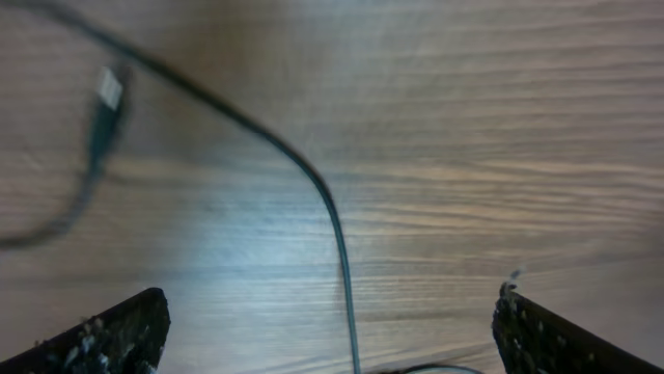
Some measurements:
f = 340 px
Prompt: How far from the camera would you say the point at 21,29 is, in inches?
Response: 5.4 inches

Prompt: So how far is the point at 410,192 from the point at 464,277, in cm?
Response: 8.7 centimetres

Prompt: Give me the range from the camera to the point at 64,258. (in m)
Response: 0.188 metres

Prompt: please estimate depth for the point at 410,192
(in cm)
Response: 19.9 centimetres

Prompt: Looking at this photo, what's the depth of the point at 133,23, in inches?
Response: 5.5 inches

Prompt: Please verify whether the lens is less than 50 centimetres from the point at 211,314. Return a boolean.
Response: true

